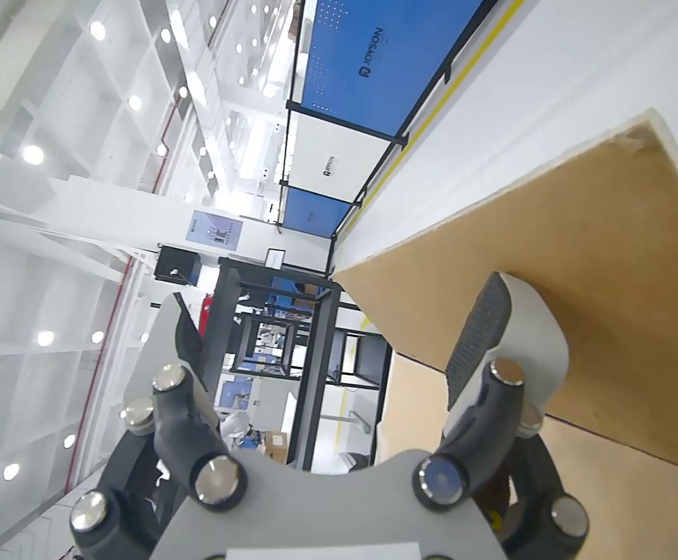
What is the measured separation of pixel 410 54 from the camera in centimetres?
197.5

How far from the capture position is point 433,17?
1.711m

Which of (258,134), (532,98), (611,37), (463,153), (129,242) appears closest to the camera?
(611,37)

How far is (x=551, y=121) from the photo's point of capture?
112.9cm

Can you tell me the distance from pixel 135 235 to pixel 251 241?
145.3cm

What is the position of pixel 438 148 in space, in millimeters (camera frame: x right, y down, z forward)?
(719, -942, 2141)

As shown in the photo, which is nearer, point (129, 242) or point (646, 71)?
point (646, 71)

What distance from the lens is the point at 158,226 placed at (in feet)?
12.875

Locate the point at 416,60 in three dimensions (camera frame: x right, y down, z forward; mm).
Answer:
(547, -1551, 2014)

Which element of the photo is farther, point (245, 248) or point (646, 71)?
point (245, 248)

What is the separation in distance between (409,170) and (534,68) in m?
1.425

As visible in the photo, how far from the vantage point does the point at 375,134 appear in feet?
8.991

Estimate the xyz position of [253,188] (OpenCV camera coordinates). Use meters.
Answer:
(-1.720, -1.719, 5.849)

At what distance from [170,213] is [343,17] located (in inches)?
128.44

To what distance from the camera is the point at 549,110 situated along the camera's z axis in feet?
3.756

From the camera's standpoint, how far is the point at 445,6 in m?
1.637

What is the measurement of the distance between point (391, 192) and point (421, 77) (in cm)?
114.2

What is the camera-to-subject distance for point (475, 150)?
166.7 cm

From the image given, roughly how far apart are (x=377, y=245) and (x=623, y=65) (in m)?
2.447

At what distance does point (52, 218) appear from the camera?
11.950ft

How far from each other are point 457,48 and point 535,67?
872 millimetres

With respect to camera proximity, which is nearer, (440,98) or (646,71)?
(646,71)

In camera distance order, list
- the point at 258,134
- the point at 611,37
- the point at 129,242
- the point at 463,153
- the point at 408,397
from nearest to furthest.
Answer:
1. the point at 408,397
2. the point at 611,37
3. the point at 463,153
4. the point at 129,242
5. the point at 258,134
